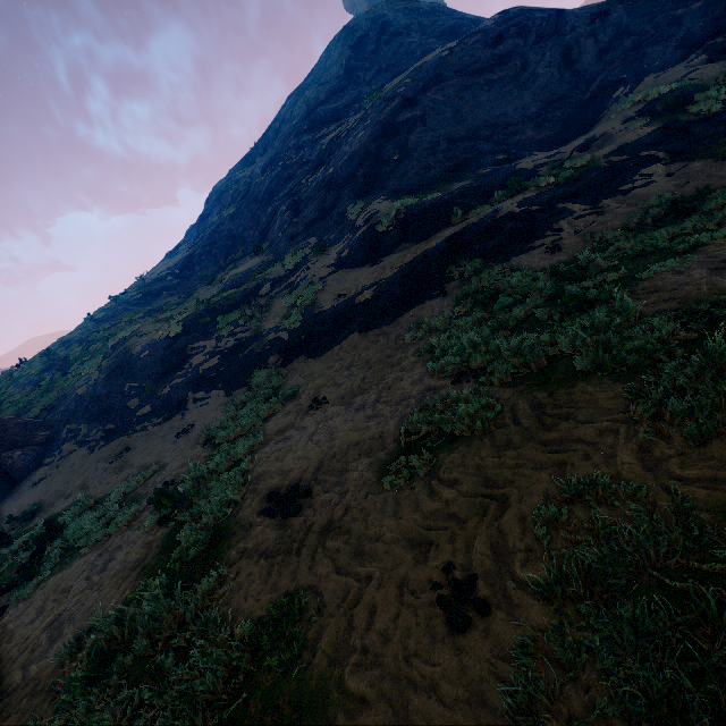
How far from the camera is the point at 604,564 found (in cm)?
225

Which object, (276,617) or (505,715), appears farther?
(276,617)

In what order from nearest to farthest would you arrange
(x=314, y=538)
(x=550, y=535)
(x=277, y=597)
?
(x=550, y=535) → (x=277, y=597) → (x=314, y=538)

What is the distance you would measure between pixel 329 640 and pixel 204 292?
22.7 metres

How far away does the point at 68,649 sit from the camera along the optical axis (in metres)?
4.14

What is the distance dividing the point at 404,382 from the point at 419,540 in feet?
12.3

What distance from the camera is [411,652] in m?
2.44

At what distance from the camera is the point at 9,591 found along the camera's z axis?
6.45 m

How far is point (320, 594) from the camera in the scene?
327 cm

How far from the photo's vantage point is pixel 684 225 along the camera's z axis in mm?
7102

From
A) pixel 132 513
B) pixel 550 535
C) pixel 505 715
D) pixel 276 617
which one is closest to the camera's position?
pixel 505 715

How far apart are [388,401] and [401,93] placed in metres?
19.8

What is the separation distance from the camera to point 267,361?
1224 centimetres

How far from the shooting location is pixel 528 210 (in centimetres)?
1068

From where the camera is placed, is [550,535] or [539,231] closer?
[550,535]

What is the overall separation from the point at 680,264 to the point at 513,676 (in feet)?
21.7

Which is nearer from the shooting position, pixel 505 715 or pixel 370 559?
pixel 505 715

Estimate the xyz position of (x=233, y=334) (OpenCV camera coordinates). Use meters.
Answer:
(-5.20, -1.16, 14.54)

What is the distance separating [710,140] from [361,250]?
35.0 feet

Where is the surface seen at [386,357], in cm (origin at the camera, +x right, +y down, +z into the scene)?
(56, -12, 878)

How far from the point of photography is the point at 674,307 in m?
4.73

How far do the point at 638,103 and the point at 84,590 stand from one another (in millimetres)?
20040

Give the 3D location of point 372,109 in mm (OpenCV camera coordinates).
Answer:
(544, -14296, 20469)
